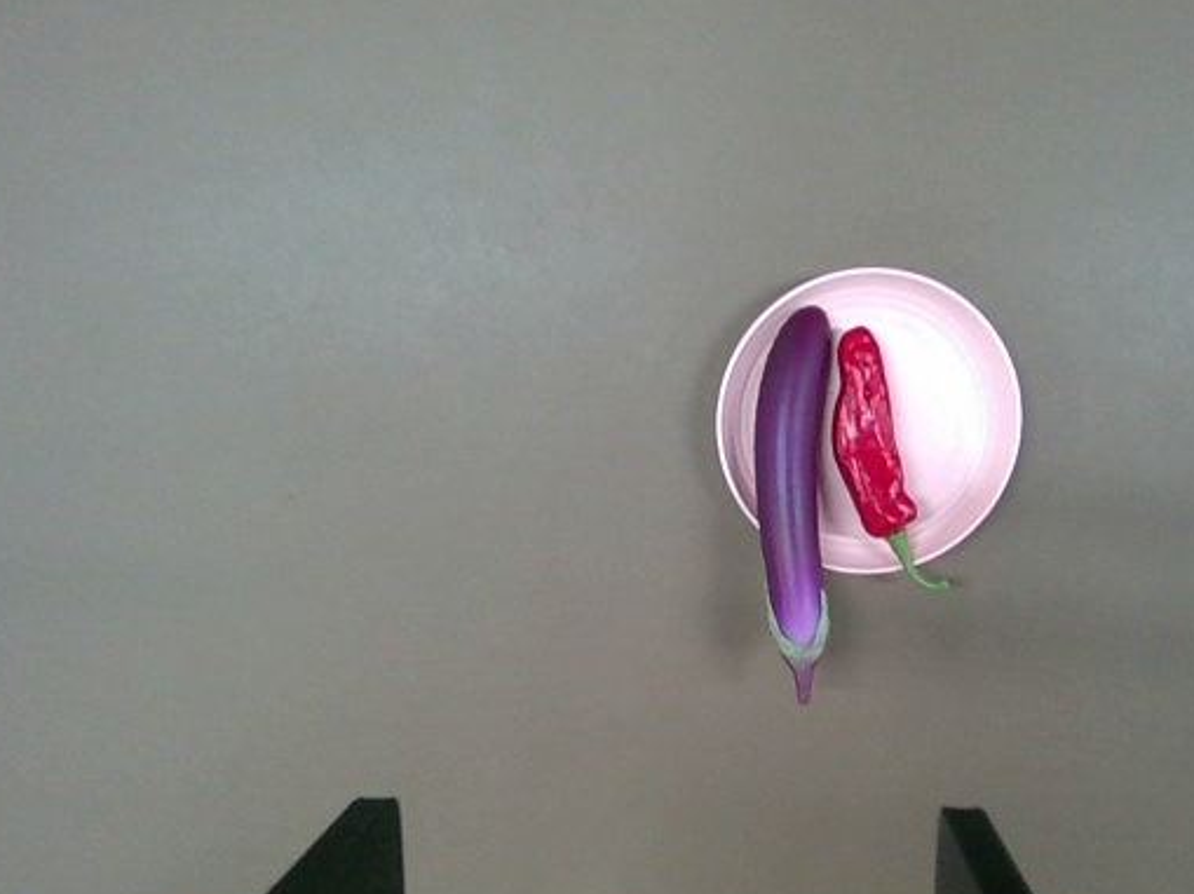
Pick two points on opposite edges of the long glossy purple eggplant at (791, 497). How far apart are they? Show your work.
True span ≈ 22.1 cm
Endpoints: (790, 665), (793, 313)
Span in pixels = √((793 − 790)² + (665 − 313)²) = 352 px
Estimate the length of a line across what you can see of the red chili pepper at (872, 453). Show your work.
True span ≈ 15.6 cm
Endpoints: (840, 344), (908, 574)
Span in pixels = √((908 − 840)² + (574 − 344)²) = 240 px
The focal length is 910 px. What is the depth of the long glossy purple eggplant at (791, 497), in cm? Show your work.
Depth = focal length × true span / span in pixels = 910 × 22.1 / 352 = 57.1 cm
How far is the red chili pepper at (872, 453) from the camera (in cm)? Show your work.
Depth = focal length × true span / span in pixels = 910 × 15.6 / 240 = 59.1 cm
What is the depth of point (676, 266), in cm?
60.0
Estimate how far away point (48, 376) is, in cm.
60.9
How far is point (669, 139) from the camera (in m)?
0.585
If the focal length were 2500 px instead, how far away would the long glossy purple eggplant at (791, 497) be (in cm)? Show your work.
Depth = focal length × true span / span in pixels = 2500 × 22.1 / 352 = 157.0 cm
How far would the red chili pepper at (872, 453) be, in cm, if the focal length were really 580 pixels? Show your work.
Depth = focal length × true span / span in pixels = 580 × 15.6 / 240 = 37.7 cm
